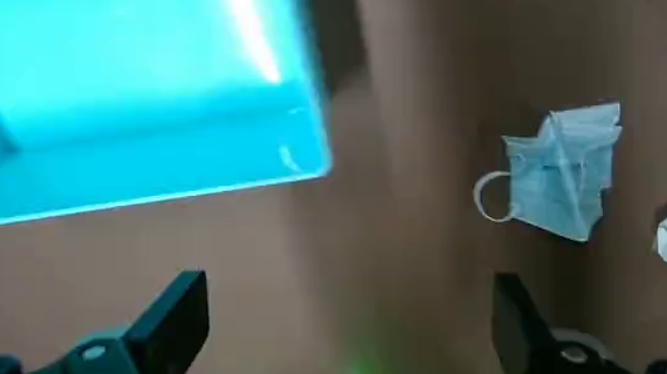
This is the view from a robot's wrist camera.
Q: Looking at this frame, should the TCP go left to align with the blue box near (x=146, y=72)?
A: yes
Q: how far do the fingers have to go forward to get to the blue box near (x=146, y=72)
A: ~0.261 meters
